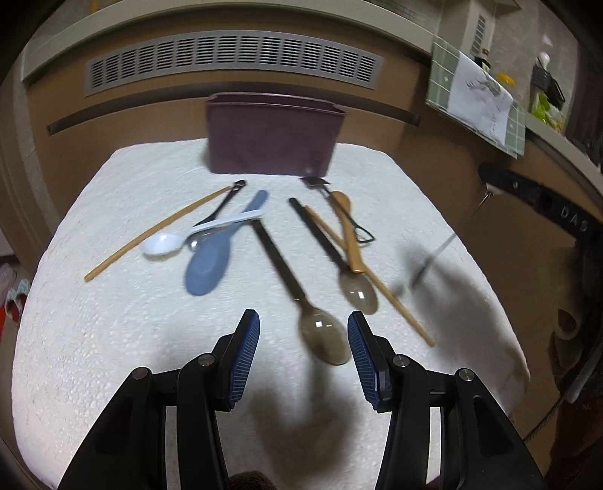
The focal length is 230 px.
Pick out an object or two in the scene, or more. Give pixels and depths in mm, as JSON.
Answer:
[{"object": "brown spoon", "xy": [323, 335], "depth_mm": 161}, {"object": "white spoon", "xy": [165, 243], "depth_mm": 201}, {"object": "white cloth", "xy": [112, 339], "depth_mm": 129}, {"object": "wooden spoon", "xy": [348, 234], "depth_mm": 247}, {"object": "blue spoon", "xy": [211, 264], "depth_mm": 183}, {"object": "purple bin", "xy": [271, 139], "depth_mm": 280}]

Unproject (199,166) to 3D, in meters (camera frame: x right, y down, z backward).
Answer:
(-0.157, -0.136, -0.313)

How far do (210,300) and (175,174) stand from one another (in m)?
0.220

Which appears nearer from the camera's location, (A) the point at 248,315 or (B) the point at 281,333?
(A) the point at 248,315

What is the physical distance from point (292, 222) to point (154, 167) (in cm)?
24.8

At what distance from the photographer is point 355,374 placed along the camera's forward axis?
0.502 feet

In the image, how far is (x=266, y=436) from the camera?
11.4 cm

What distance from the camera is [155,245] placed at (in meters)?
0.196

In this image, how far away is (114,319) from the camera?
140 mm

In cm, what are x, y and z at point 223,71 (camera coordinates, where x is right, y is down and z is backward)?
(-13.9, -32.3, -29.5)

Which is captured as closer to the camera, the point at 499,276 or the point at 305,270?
the point at 305,270

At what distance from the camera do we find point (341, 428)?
0.406ft

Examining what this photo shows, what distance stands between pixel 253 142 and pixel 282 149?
0.137 feet

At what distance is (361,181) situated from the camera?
0.355 meters

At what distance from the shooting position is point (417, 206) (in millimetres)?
337

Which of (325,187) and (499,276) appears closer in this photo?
(325,187)

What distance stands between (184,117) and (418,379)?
0.488 m

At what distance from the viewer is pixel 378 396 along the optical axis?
0.065 m
